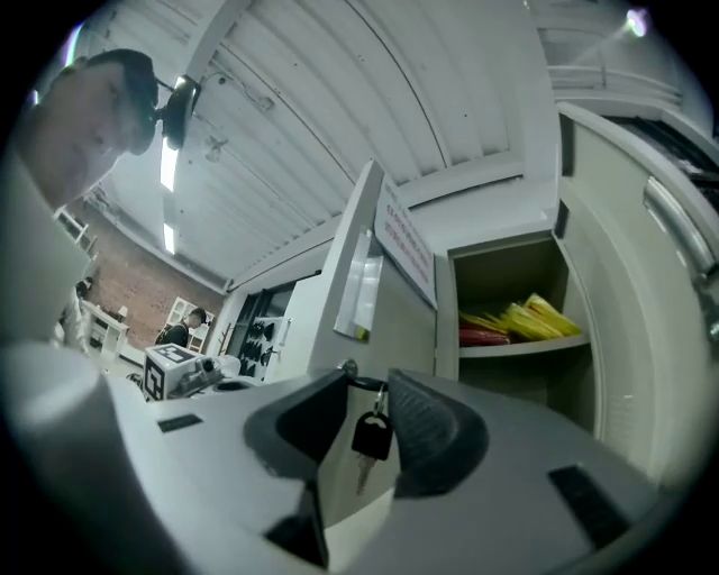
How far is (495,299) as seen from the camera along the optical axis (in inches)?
17.04

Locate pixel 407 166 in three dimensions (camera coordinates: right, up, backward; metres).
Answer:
(0.325, 0.913, -1.129)

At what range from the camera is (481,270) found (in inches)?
14.58

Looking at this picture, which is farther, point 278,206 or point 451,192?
point 278,206

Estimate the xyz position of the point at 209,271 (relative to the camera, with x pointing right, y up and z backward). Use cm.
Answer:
(-412.1, 38.1, -357.4)

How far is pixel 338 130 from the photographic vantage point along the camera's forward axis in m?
0.95

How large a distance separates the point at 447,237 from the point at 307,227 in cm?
155.0

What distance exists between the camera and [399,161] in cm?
110.0

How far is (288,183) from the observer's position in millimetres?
1382

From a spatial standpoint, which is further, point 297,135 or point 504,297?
point 297,135

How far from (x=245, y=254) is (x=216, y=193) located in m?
1.30

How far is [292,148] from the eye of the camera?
1.08m

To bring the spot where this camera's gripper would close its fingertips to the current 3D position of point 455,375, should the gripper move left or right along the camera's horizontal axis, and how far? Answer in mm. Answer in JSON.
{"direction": "right", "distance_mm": 158}

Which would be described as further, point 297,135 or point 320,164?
point 320,164

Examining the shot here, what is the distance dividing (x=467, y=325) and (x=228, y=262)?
4123 millimetres

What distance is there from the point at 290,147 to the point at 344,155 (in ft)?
1.48

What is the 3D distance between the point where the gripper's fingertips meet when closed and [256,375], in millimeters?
2664

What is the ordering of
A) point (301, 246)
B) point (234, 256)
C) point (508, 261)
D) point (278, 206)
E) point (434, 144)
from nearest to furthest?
point (508, 261), point (434, 144), point (278, 206), point (301, 246), point (234, 256)

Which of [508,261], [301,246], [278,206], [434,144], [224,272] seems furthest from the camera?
[224,272]

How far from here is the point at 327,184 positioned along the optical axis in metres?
1.37

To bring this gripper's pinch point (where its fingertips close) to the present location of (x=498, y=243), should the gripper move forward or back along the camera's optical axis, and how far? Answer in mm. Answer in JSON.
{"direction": "forward", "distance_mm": 205}

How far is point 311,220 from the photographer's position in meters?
1.78

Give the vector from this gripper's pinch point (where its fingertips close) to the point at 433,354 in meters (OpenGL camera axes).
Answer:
(0.129, -0.070, -0.174)

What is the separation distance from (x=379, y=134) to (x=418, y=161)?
1.140ft

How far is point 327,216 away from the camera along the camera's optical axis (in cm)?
169.6

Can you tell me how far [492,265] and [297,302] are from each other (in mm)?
650

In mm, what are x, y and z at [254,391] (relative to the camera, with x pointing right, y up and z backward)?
(-50, -48, -62)
